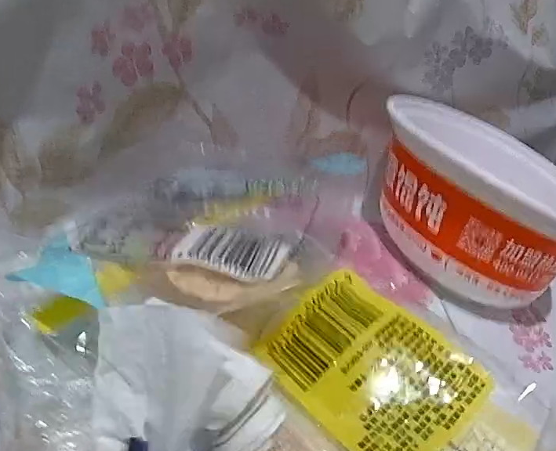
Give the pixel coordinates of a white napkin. x=160, y=365
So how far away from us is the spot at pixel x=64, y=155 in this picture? 0.211 m
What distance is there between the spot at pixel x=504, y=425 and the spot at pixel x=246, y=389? 0.081 m
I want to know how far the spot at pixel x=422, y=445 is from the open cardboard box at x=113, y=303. no open cardboard box in view
